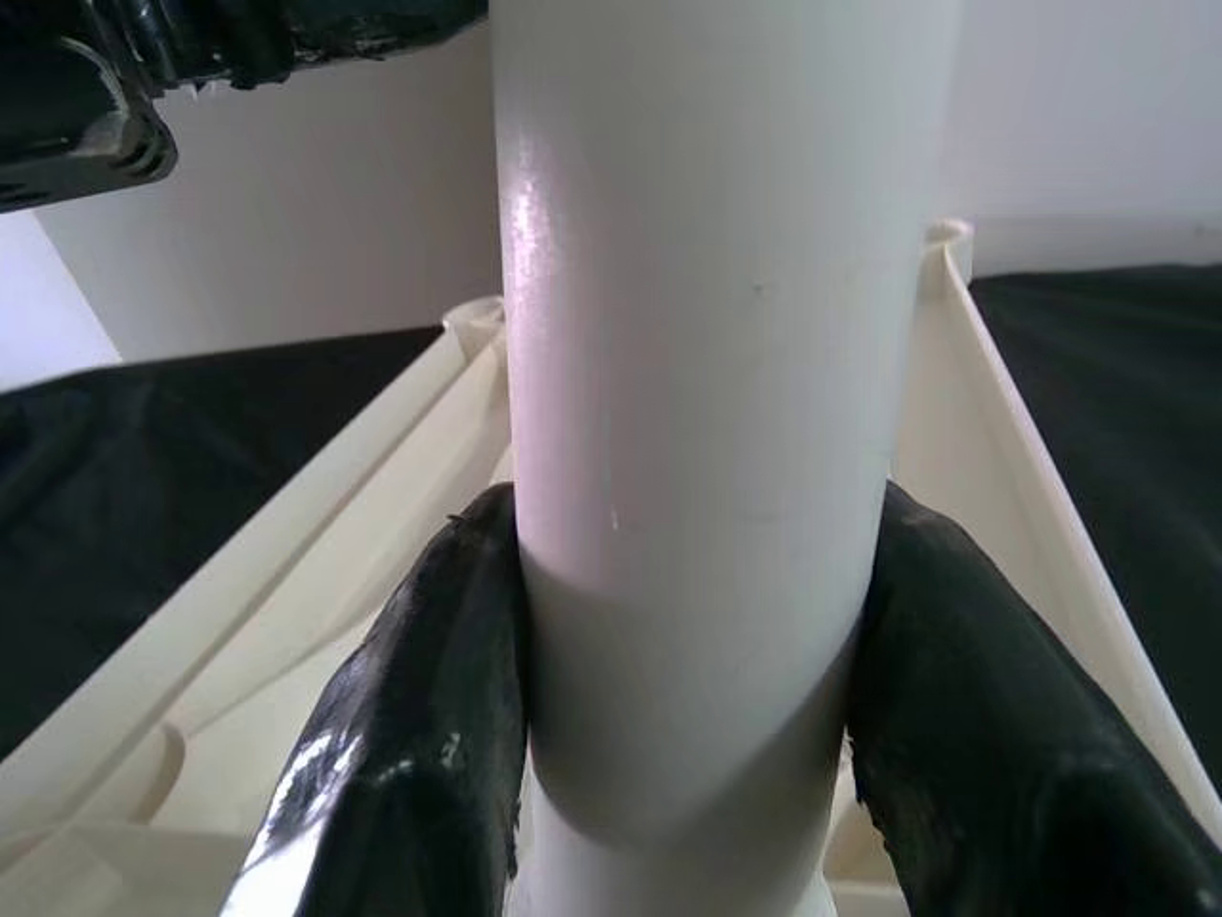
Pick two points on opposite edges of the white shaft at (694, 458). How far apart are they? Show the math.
Real size ≈ 3.4 cm
Endpoints: (516, 458), (888, 458)
Size in the image = 888 - 516 = 372 px
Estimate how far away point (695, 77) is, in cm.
5.6
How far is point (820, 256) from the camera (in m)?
0.060
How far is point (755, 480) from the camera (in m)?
0.064
